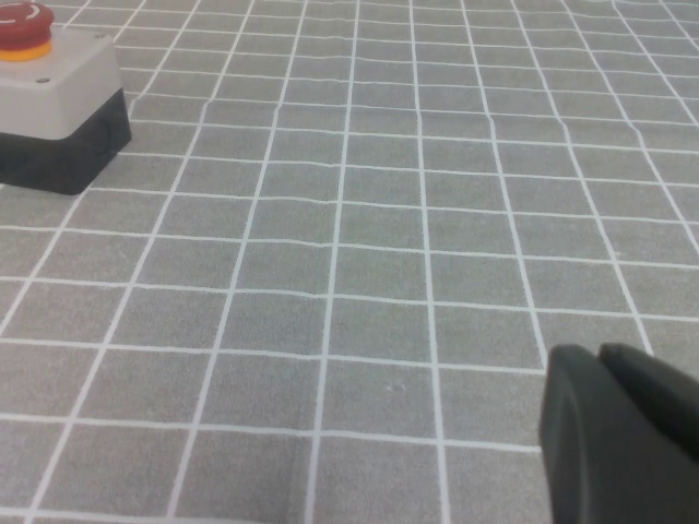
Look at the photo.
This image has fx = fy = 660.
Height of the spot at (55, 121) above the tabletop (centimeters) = 4.5
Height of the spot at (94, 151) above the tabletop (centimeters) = 1.5
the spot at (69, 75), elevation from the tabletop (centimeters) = 6.3
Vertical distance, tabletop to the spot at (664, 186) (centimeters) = 0.0
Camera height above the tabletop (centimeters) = 21.8
